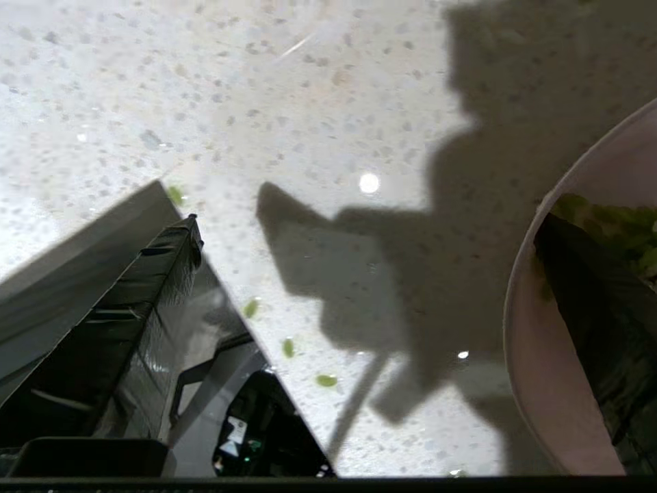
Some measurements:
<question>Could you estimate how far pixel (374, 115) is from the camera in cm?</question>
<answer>13.7 cm</answer>
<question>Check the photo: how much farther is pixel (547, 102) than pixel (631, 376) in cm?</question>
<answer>4.4 cm</answer>
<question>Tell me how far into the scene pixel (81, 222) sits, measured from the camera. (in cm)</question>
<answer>17.8 cm</answer>
